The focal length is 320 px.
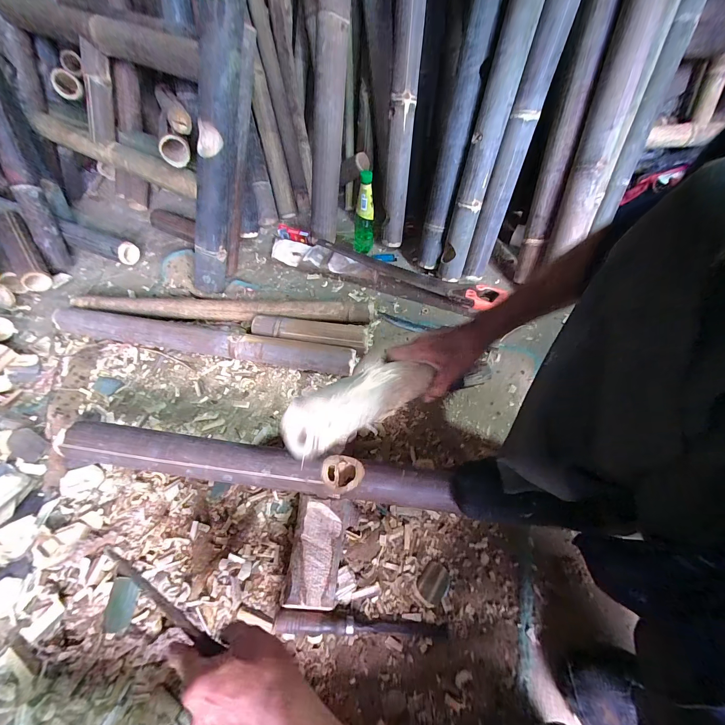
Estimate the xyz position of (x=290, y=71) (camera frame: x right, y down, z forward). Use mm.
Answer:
(-221, -891, 974)

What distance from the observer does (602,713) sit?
0.39m

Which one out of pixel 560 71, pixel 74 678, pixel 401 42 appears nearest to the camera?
pixel 74 678

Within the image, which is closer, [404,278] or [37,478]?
[37,478]

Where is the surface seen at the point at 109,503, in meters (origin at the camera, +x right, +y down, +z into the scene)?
(-0.411, 0.229, 0.517)

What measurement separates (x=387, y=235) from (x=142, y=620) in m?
0.94

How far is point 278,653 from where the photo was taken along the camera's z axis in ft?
1.02

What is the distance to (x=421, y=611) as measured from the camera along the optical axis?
0.46 m

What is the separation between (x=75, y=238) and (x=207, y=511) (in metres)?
0.79

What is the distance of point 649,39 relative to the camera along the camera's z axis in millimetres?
578

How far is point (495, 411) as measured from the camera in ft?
2.13

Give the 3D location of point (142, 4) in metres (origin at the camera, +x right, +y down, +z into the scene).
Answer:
(-0.556, -0.904, 0.803)

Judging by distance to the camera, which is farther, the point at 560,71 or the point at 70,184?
the point at 70,184

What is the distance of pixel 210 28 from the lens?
1.737ft

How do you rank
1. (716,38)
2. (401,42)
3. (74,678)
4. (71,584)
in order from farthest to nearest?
(716,38), (401,42), (71,584), (74,678)

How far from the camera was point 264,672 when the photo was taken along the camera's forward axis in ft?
0.96

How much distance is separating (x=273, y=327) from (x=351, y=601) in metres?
0.51

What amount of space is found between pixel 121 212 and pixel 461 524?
1.26 metres

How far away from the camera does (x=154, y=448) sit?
0.47 meters

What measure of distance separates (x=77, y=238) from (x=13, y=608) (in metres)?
0.80

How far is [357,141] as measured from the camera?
1.04m

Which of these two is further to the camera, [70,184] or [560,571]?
[70,184]

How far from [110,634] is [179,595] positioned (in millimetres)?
91
